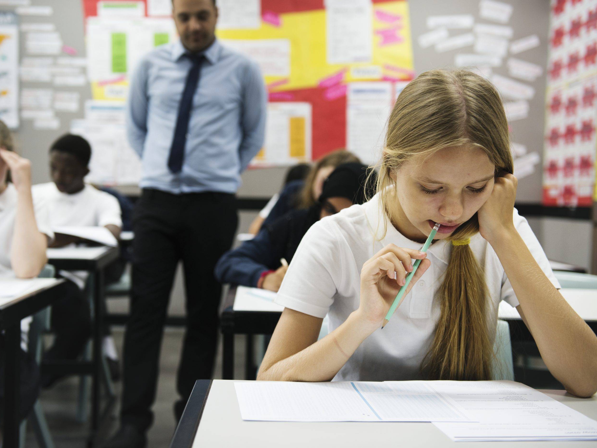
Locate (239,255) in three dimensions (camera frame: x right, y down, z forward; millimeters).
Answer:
(-202, 108, 1777)

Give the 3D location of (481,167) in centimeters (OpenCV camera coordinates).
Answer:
(30, -9, 86)

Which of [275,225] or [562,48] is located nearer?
[275,225]

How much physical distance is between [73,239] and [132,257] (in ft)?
1.22

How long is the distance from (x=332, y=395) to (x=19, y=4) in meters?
4.00

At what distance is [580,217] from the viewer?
317 centimetres

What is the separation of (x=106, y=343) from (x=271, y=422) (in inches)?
98.7

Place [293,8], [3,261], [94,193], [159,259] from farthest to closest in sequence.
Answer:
[293,8]
[94,193]
[159,259]
[3,261]

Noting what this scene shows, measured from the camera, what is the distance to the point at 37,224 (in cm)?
172

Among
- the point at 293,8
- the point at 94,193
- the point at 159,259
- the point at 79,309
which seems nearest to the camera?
the point at 159,259

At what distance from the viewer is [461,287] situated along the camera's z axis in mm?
989

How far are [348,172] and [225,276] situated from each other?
1.79 feet

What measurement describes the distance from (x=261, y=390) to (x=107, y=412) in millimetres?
1899

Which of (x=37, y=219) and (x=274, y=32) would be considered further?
(x=274, y=32)

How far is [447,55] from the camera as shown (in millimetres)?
3717

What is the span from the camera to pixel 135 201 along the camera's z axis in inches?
149

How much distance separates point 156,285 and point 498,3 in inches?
122

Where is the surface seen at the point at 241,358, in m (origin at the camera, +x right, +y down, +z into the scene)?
(-0.36, 0.85, 3.30)

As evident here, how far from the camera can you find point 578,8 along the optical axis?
3237 millimetres

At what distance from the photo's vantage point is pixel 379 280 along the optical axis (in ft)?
2.79

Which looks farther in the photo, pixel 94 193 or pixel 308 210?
pixel 94 193

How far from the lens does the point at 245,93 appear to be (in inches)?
89.4

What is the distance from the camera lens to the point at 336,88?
3751 mm
